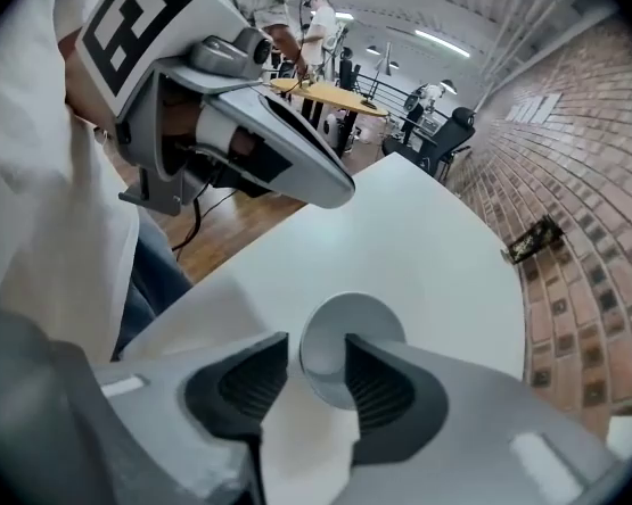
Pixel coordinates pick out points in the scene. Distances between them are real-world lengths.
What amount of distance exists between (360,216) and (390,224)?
6.4 cm

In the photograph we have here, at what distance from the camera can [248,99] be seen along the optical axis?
0.297ft

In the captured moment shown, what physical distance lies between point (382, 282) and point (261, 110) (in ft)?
0.810

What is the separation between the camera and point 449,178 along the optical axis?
2409mm

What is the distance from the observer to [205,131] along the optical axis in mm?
83

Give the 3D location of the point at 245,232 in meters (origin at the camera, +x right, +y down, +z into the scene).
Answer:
(-0.441, -0.124, 1.018)

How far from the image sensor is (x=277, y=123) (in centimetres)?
9.7

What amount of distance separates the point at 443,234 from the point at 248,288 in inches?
16.30

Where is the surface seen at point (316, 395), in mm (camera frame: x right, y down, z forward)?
(1, 153, 153)

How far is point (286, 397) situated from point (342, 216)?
27.0 centimetres

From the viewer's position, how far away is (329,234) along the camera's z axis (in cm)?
26.6

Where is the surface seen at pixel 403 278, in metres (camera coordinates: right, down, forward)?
(0.140, 0.041, 0.257)

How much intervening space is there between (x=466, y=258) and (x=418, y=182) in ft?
0.853

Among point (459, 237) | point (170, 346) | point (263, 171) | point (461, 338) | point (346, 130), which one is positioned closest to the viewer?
point (263, 171)

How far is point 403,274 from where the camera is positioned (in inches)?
10.24

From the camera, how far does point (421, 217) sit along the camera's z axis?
356mm

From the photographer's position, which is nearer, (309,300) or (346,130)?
(309,300)

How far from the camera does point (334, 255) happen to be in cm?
24.9

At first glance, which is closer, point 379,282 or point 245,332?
point 245,332

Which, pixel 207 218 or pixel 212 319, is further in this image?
pixel 207 218

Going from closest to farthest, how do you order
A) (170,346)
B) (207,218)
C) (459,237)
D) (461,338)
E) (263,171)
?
1. (263,171)
2. (170,346)
3. (461,338)
4. (459,237)
5. (207,218)

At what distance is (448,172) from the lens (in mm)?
2529

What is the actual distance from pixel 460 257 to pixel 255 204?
1173mm
